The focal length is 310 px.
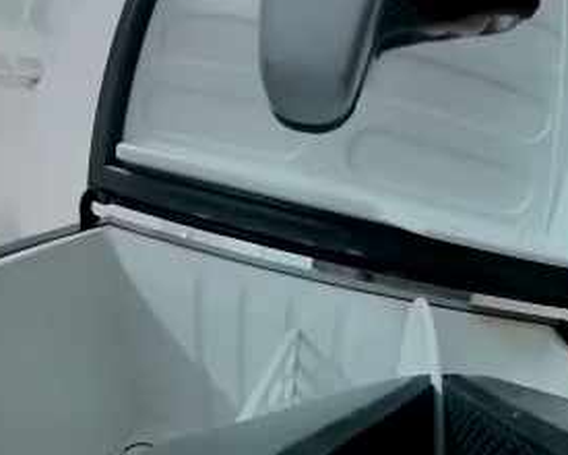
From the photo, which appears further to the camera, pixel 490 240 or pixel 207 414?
pixel 207 414

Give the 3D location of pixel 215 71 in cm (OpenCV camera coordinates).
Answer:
(-6.2, -12.4, 26.1)

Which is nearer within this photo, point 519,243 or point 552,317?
point 519,243

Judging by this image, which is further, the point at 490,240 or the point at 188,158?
the point at 188,158

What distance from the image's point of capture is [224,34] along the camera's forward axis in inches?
10.02

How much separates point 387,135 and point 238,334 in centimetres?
20.9

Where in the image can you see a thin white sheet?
(426, 338)

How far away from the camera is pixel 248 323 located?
284 millimetres

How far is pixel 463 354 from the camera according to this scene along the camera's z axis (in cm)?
20.0

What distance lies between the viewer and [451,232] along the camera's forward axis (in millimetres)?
160

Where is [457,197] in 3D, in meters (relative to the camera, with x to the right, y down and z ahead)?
(0.116, -0.022, 0.191)

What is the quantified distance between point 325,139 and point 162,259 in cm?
17.5

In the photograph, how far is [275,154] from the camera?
25.4cm

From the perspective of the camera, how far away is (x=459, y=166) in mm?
187

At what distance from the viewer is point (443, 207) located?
197 mm

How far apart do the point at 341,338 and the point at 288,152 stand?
0.523ft

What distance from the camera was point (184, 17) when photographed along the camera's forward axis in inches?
10.31

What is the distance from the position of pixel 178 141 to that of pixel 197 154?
0.022 meters
